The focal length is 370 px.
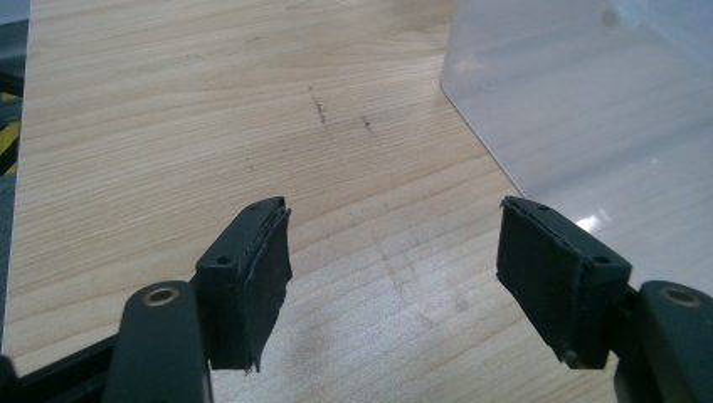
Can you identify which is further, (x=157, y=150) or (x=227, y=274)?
(x=157, y=150)

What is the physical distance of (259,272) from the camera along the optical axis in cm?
7.7

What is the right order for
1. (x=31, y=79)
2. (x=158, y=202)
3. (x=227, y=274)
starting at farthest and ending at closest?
(x=31, y=79), (x=158, y=202), (x=227, y=274)

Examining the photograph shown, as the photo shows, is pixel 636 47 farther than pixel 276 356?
No

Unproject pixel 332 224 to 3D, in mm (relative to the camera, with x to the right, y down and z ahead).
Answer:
(-11, 10, 164)

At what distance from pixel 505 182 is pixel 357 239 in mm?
78

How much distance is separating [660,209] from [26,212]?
291 mm

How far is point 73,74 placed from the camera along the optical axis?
0.213 meters

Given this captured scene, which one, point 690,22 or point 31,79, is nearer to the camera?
point 690,22

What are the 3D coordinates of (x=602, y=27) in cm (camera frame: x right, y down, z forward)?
(7.5, -5.3, 11.0)

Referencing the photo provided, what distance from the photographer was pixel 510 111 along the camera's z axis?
16.4 cm

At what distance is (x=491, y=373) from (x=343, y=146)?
0.120 meters

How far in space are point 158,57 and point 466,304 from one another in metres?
0.223

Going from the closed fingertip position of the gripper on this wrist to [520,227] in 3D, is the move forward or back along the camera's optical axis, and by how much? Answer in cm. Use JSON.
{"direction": "back", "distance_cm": 2.0}

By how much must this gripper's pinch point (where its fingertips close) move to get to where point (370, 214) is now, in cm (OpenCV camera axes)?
(-0.4, -0.1, 5.3)

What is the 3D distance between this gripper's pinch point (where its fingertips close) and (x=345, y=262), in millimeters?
47

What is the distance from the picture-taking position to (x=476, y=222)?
165mm

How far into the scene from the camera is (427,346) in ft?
0.450

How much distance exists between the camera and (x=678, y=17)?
0.089 metres

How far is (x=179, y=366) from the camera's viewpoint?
5.0cm

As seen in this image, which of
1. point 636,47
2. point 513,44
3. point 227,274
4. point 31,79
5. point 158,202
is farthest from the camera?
point 31,79

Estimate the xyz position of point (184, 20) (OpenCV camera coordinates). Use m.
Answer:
(-0.115, -0.120, 0.241)

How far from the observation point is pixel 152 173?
17.7 centimetres

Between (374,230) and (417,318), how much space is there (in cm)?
4.1

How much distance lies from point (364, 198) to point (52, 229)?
0.140m

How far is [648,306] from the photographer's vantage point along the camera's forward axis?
61 mm

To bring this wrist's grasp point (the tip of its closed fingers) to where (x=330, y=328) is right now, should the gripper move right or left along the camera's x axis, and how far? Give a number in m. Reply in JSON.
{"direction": "left", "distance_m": 0.020}
